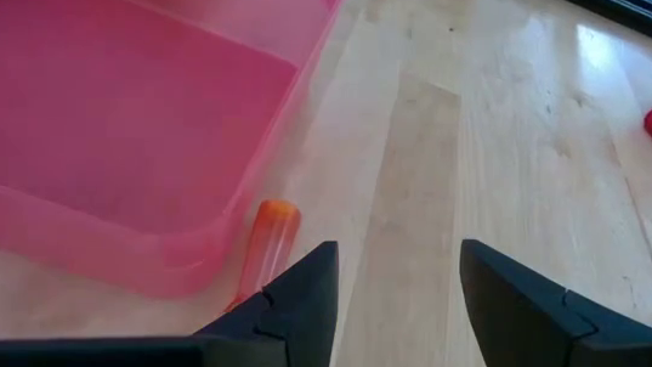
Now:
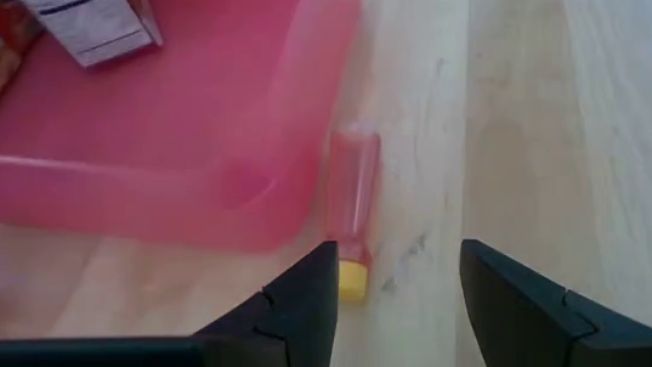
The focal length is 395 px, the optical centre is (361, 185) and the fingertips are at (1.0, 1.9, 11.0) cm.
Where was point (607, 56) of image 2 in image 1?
[478, 193]
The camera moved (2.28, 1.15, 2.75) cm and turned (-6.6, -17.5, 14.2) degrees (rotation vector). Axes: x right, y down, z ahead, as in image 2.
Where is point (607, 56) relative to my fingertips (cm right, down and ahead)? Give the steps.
Match in image 1: (478, 193)
Lens distortion: small
Without the rotation = (478, 193) rotated by (6.6, 17.5, -14.2) degrees = (620, 95)
Shift in y = 95 - 56 = 39 px
Pixels from centre = 95 - 185 = -90 px
Depth = (focal length * move down - pixels from centre * move ahead) / shift = (395 * 1.15 - (-90) * 2.75) / 39 = (454.25 - (-247.5)) / 39 = 701.75 / 39 = 18.0 cm
Right of the camera ~ 11.4 cm
Down from the camera ~ -5.9 cm
From the fingertips = (right, down, depth) - fingertips = (11.4, -5.9, 18.0) - (1.0, 1.9, 11.0) = (10.4, -7.8, 7.0) cm
Is that point where the fingertips would close? no
